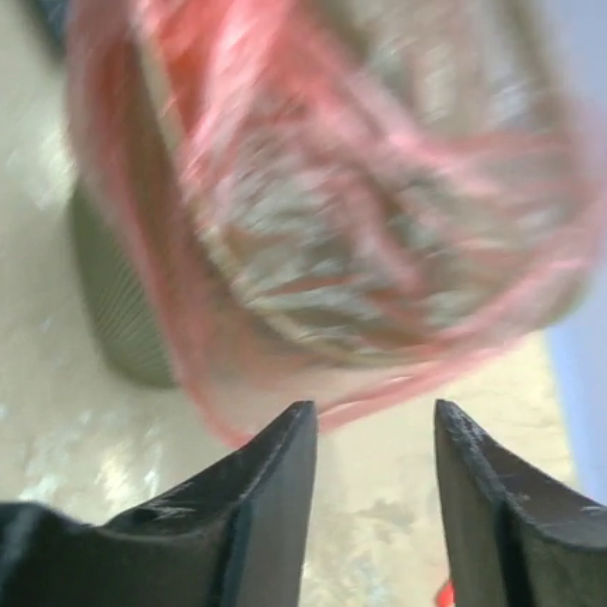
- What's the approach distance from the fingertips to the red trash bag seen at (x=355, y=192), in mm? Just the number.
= 113
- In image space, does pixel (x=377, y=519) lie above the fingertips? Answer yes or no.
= No.
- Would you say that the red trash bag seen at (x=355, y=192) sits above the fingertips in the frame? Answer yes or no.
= Yes.
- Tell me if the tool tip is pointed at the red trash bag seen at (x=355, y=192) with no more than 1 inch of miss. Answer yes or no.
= Yes.
